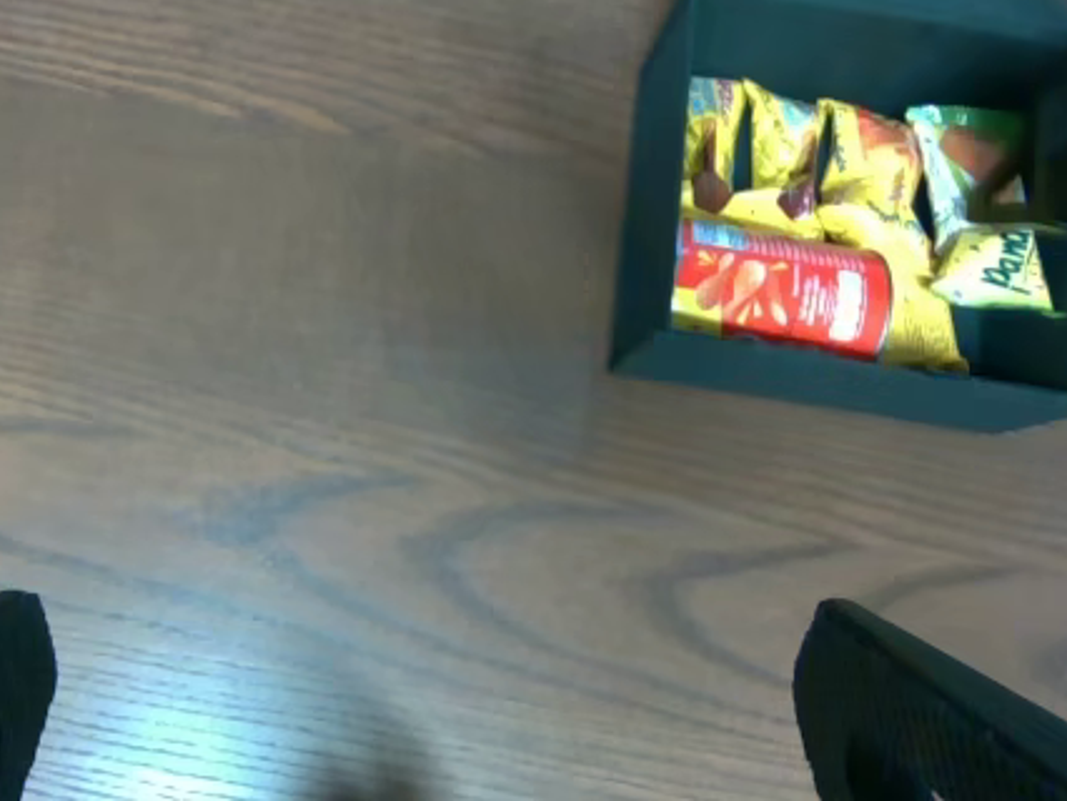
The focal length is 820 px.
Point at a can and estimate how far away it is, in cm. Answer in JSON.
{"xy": [772, 289], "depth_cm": 36.0}
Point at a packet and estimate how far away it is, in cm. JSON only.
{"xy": [990, 276], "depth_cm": 37.7}
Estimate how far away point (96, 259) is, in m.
0.424
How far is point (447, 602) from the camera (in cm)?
38.4
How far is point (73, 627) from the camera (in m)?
0.375
